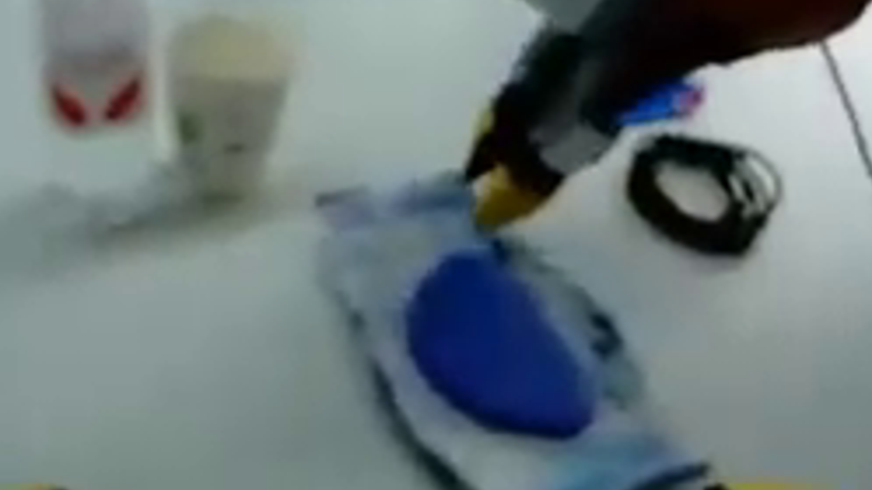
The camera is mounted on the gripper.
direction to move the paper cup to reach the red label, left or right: left
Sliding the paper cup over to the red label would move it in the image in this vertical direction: up.
